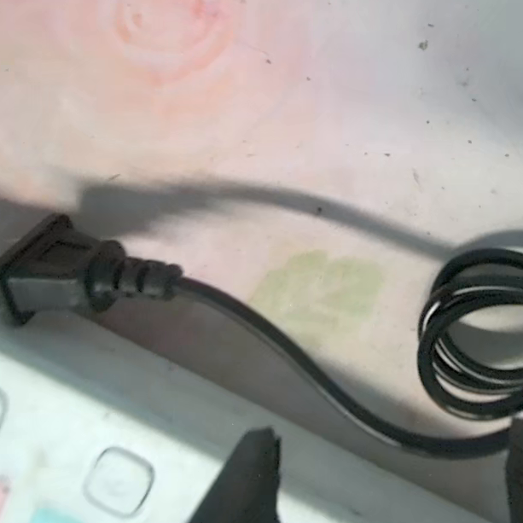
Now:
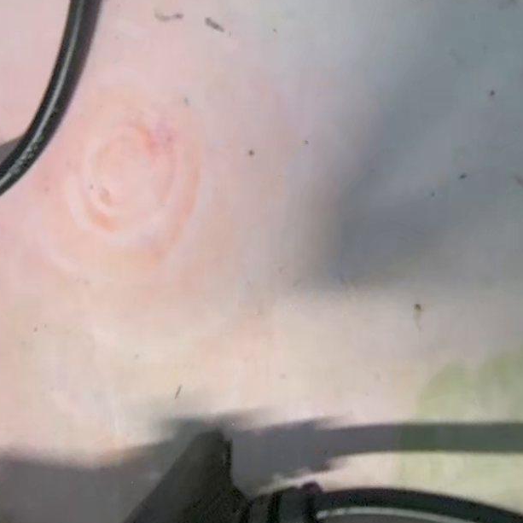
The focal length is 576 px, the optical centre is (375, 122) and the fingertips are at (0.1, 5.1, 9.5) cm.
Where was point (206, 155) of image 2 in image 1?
[234, 42]
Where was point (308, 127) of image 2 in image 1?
[315, 71]
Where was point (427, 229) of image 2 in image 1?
[351, 170]
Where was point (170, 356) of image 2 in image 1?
[121, 152]
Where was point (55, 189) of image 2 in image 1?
out of view
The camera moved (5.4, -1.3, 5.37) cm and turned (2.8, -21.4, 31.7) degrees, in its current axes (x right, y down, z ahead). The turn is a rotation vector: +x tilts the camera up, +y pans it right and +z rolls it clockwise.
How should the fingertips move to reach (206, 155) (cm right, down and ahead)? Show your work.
Same point in image 1: (234, 42)
Lens distortion: small
Corrected for the turn = (234, 42) rotated by (-2.8, 21.4, -31.7) degrees = (429, 97)
Parallax in x = 429 - 206 = 223 px
Pixels from centre = 429 - 375 = 54 px
Depth = (focal length * move right - pixels from centre * move ahead) / parallax = (576 * 5.4 - 54 * 5.37) / 223 = (3110.4 - 289.98) / 223 = 2820.42 / 223 = 12.6 cm
Right of the camera = (x - centre x) * depth / focal length = (206 - 375) * 12.6 / 576 = -3.7 cm
Down from the camera = (y - centre y) * depth / focal length = (155 - 122) * 12.6 / 576 = 0.7 cm
Offset = (right, down, depth) - fingertips = (-3.7, 0.7, 12.6) - (0.1, 5.1, 9.5) = (-3.8, -4.4, 3.1) cm
Between the fingers? no
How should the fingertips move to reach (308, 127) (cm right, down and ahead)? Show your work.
Same point in image 1: (315, 71)
Lens distortion: small
Corrected for the turn = (315, 71) rotated by (-2.8, 21.4, -31.7) degrees = (512, 78)
Parallax in x = 512 - 308 = 204 px
Pixels from centre = 512 - 375 = 137 px
Depth = (focal length * move right - pixels from centre * move ahead) / parallax = (576 * 5.4 - 137 * 5.37) / 204 = (3110.4 - 735.69) / 204 = 2374.71 / 204 = 11.6 cm
Right of the camera = (x - centre x) * depth / focal length = (308 - 375) * 11.6 / 576 = -1.3 cm
Down from the camera = (y - centre y) * depth / focal length = (127 - 122) * 11.6 / 576 = 0.1 cm
Offset = (right, down, depth) - fingertips = (-1.3, 0.1, 11.6) - (0.1, 5.1, 9.5) = (-1.4, -5.0, 2.1) cm
Between the fingers? no
